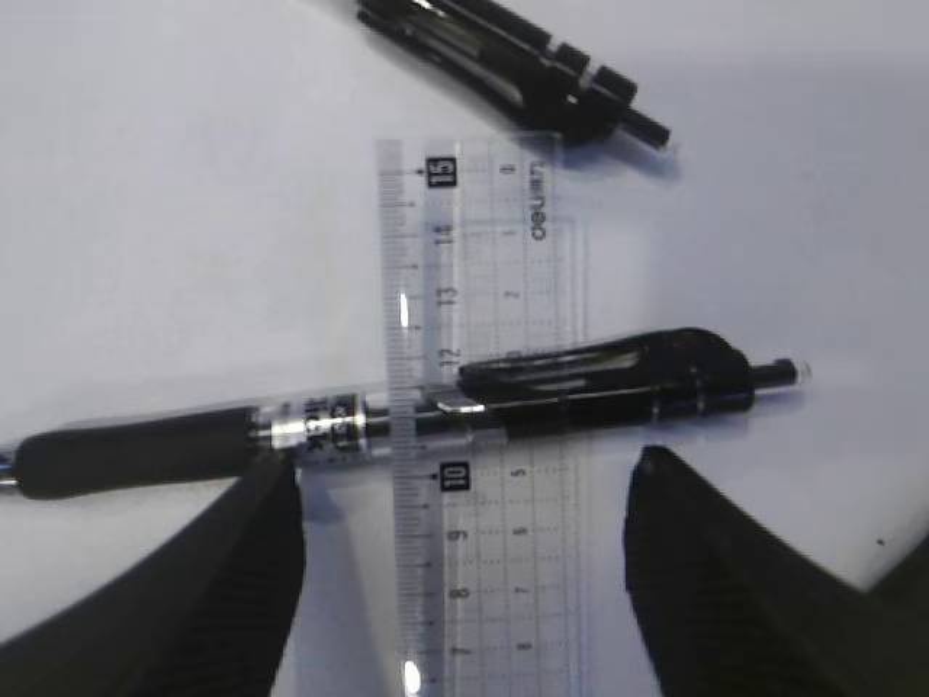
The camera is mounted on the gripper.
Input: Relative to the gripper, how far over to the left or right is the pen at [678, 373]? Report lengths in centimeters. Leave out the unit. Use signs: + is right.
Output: +3.8
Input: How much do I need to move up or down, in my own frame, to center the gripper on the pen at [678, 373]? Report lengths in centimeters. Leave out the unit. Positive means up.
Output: +1.4
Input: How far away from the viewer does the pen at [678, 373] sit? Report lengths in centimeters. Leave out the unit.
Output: 12.3
